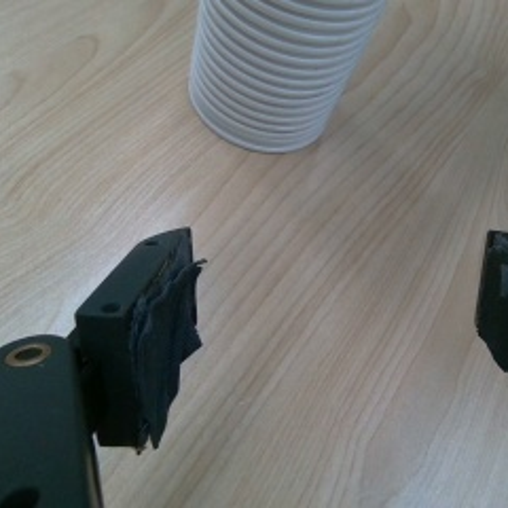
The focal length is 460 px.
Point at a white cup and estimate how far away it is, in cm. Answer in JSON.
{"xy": [278, 49], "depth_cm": 17.2}
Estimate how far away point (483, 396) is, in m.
0.19
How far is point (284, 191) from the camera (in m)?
0.21
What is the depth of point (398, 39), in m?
0.29
